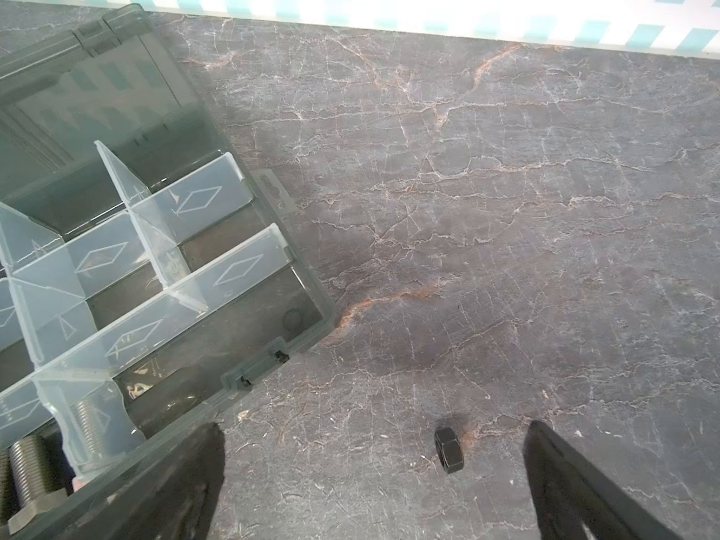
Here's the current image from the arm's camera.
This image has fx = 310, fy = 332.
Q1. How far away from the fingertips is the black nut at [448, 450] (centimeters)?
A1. 11.9 centimeters.

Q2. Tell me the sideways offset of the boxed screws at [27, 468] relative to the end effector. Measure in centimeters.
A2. Left by 20.5 centimeters.

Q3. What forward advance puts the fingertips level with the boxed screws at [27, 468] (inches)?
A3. 2.2 inches.

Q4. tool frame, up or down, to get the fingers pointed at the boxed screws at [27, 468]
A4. Down.

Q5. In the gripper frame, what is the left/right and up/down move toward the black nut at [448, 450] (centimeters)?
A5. Right by 4.7 centimeters; down by 9.1 centimeters.

